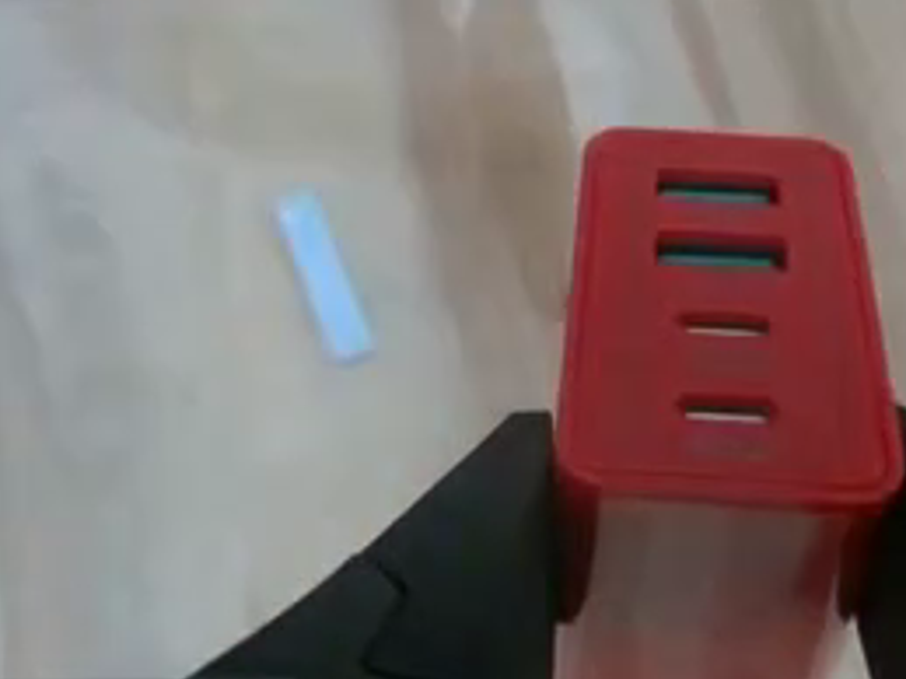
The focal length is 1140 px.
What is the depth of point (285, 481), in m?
0.228
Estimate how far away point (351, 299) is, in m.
0.246
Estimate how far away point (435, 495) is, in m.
0.084
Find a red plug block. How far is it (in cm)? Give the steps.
Position in the image: (729, 449)
Endpoints: (557, 462), (900, 466)
Size in the image = √((900 − 557)² + (466 − 462)²) = 343 px
Actual size ≈ 2.7 cm
Distance = focal length × actual size ÷ size in the image = 1140 × 2.7 ÷ 343 = 9.0 cm
